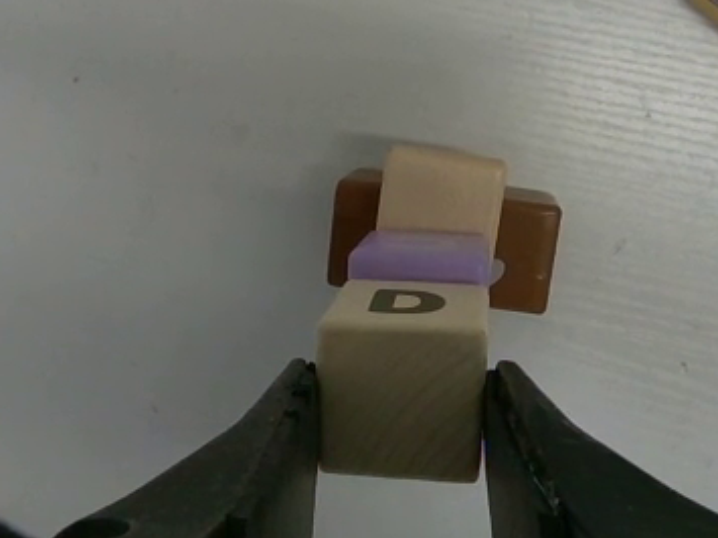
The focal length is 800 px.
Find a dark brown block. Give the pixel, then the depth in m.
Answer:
(532, 251), 0.205 m

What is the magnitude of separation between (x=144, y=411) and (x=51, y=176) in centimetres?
8.1

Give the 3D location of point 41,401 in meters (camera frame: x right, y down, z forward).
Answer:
(-0.105, 0.044, 0.272)

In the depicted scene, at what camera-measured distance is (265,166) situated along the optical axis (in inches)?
9.53

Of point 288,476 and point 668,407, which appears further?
point 668,407

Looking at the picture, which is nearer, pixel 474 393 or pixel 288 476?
pixel 288 476

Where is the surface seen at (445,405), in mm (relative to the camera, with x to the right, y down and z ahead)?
(15, 24, 139)

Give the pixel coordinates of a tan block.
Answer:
(441,189)

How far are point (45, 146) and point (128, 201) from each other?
0.031 meters

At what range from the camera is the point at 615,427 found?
241 millimetres

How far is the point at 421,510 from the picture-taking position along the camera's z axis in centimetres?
25.8

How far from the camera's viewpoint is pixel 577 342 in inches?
9.36

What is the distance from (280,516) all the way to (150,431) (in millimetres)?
178

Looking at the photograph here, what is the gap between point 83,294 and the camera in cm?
26.1

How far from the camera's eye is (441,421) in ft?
0.460

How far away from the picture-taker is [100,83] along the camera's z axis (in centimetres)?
24.5

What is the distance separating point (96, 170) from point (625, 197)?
161 millimetres

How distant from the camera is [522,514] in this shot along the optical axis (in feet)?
0.319

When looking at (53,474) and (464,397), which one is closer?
(464,397)
